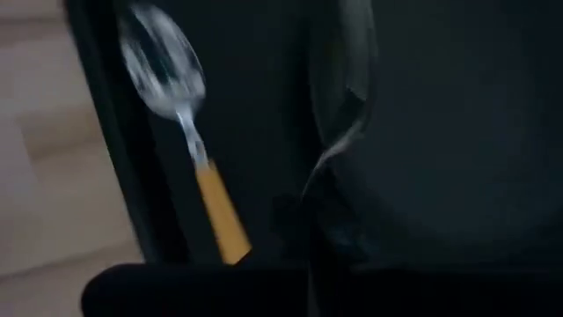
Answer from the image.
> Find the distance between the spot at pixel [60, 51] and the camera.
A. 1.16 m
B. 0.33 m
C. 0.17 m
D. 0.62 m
C
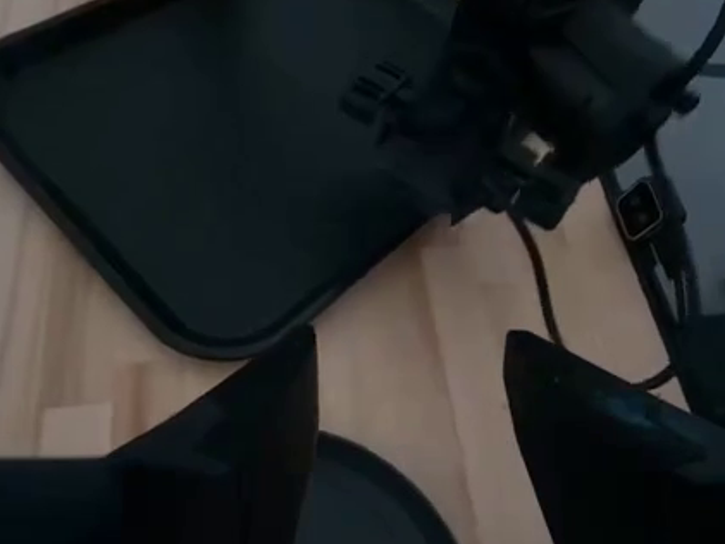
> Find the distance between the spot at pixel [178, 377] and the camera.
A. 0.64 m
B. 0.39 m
B
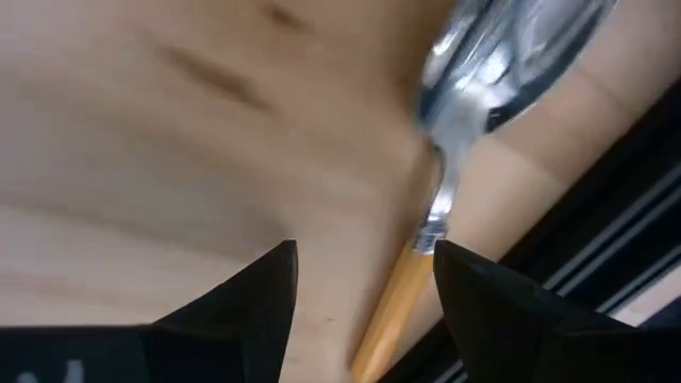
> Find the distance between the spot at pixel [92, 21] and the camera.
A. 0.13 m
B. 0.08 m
B
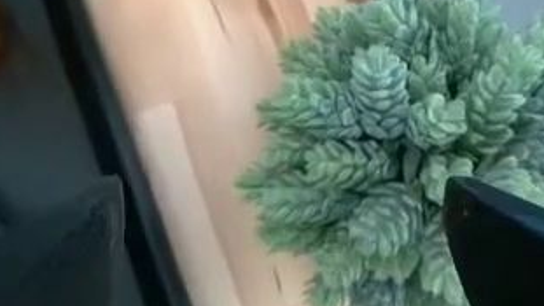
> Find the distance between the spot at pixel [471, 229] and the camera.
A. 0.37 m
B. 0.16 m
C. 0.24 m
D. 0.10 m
D
